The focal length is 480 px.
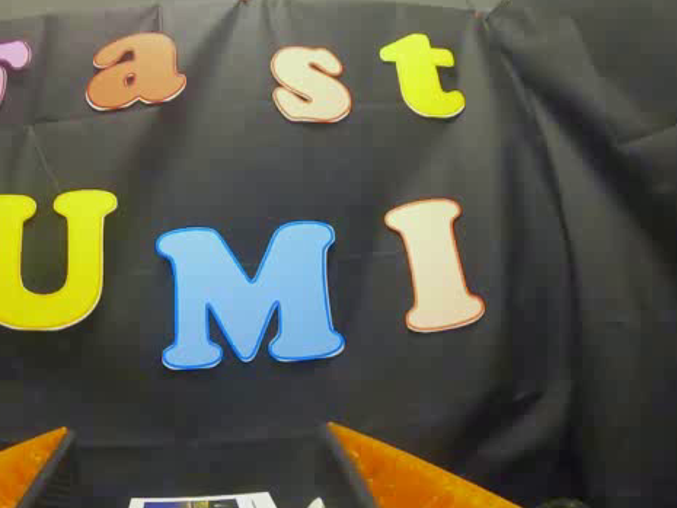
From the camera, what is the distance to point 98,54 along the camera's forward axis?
971mm

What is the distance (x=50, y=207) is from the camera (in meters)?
0.864

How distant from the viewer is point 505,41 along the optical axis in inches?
44.84

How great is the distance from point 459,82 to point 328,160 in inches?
17.67

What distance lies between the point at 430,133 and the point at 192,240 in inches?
24.31

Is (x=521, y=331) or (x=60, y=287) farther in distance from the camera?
(x=521, y=331)

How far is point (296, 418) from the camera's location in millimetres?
909

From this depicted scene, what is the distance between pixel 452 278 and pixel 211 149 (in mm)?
604

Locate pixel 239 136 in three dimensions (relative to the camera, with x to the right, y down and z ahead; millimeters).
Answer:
(-207, -296, 998)

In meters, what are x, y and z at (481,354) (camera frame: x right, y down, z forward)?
(0.318, 0.241, 0.986)

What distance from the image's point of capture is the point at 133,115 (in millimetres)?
954

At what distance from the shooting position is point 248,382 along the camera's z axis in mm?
900

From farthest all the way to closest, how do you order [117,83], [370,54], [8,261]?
1. [370,54]
2. [117,83]
3. [8,261]

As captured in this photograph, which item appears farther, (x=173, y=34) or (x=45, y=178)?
(x=173, y=34)

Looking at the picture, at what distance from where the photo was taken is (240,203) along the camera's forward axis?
966mm

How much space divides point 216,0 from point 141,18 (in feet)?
0.680

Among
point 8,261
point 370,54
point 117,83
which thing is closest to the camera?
point 8,261

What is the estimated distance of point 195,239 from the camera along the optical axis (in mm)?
928

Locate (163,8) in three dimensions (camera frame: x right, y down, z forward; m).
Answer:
(-0.414, -0.755, 1.049)

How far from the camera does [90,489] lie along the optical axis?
0.763 m

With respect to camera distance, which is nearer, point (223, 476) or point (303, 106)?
point (223, 476)

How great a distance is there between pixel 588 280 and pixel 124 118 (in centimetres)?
108.6

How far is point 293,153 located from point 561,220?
62.6 cm
